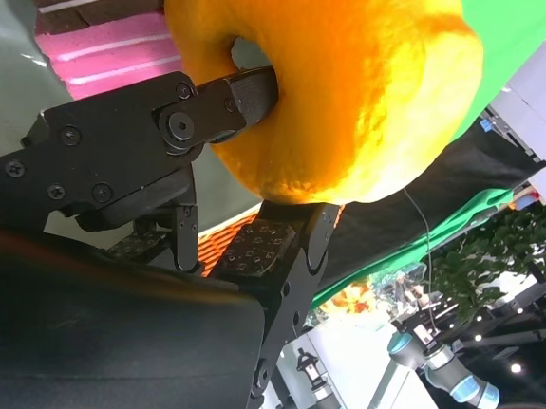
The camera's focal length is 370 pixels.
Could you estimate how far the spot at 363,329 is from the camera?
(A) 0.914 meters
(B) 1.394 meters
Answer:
(A)
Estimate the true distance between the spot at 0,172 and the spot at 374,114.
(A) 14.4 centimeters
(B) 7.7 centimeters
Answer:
(B)
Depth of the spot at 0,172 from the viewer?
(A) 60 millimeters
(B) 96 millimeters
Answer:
(A)
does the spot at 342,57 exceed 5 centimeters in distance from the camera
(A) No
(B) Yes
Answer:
(B)
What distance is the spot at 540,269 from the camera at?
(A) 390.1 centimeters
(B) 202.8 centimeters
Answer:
(A)
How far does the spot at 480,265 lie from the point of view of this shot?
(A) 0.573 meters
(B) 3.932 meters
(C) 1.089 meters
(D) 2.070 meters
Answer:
(B)
